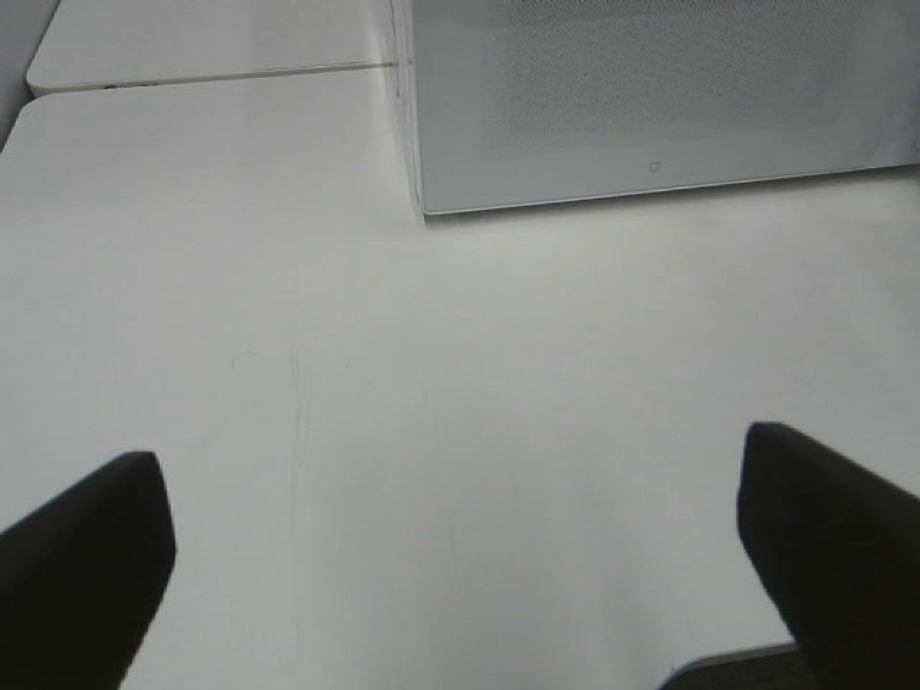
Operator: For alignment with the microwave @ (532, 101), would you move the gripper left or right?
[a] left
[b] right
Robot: b
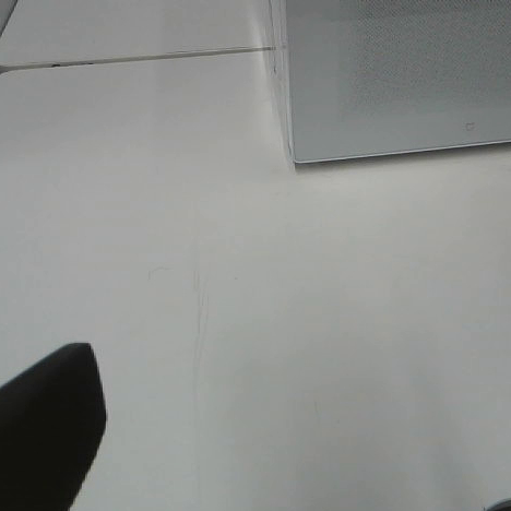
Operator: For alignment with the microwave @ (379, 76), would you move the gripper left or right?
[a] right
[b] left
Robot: a
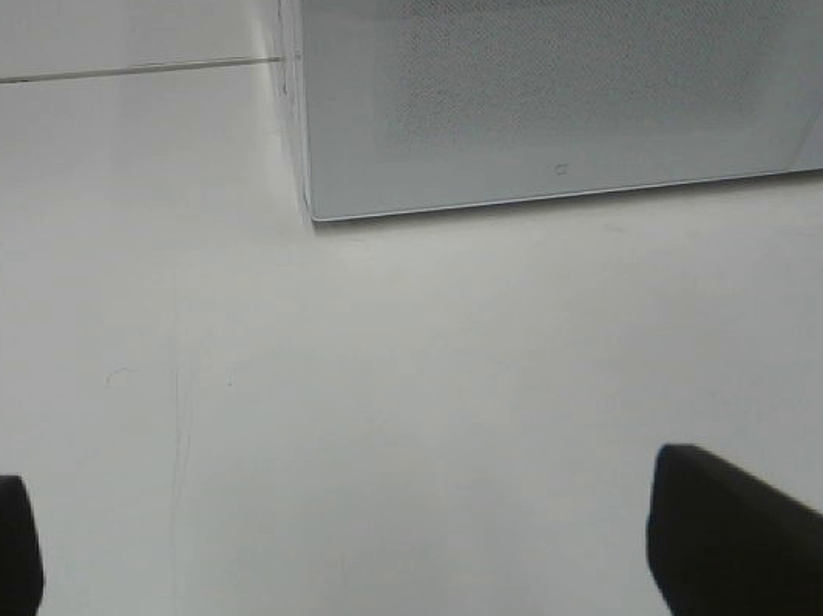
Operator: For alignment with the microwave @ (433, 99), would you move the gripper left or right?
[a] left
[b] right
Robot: b
